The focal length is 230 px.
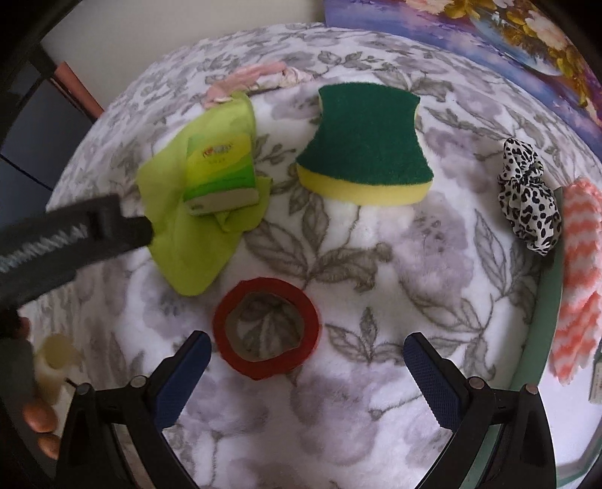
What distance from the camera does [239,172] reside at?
127 millimetres

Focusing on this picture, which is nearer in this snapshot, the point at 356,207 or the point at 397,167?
the point at 397,167

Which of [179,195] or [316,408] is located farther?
[179,195]

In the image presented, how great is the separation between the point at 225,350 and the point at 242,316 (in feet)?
0.081

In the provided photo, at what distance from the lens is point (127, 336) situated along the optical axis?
140 mm

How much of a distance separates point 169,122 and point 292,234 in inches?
8.63

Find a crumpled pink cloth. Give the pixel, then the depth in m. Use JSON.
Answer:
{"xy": [243, 81], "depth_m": 0.139}

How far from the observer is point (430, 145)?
13.9cm

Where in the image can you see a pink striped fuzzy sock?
(578, 278)

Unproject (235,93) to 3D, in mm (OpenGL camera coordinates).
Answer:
(-60, 149, -155)

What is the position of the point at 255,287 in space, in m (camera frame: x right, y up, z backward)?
(-0.025, -0.011, -0.117)

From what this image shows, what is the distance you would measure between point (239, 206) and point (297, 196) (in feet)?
0.123

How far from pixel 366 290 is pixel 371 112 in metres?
0.111

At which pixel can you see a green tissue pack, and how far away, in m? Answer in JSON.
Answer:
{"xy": [219, 173], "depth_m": 0.125}

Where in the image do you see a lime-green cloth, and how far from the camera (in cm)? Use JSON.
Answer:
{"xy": [195, 248], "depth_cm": 13.6}

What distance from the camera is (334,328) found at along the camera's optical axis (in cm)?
12.1

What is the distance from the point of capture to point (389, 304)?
11.9cm

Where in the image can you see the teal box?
[541, 327]

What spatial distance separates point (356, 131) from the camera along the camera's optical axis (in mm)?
117

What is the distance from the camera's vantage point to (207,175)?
124 millimetres

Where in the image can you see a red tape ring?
(265, 327)

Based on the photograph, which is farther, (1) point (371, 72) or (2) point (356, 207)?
(1) point (371, 72)

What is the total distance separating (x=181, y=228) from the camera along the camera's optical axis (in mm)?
139
